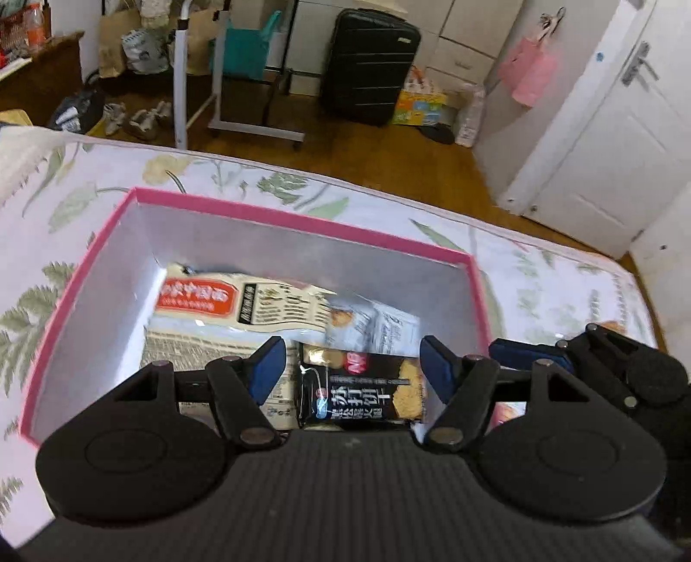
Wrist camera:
Input: From the camera, how far is the small silvery-white wrapper at (376, 324)?
Output: I'd estimate 29.0 centimeters.
Input: The spot at pixel (532, 221) or the orange-red label at (198, 296), which one's closer?
Output: The orange-red label at (198, 296).
Input: Is the spot at pixel (546, 249) nearer than 70 centimeters to the camera or not? Return a boolean.
Output: true
Input: Tell me the distance from the camera to the pink-rimmed rectangular cardboard box at (302, 223).
Output: 23.5 centimeters or so.
Input: Is the floral-printed white bedspread at (389, 208) in excess of 30 centimeters from the lens? Return a boolean.
Output: true
Input: Distance, the pink-rimmed rectangular cardboard box at (302, 223) to the small silvery-white wrapper at (376, 324)?
Output: I get 11.6 centimeters.
Input: Estimate the distance from the camera to the spot at pixel (151, 90).
Output: Its depth is about 115.0 centimeters.
Input: What depth does the camera see the spot at pixel (411, 263) at?
Output: Approximately 25.8 centimeters.
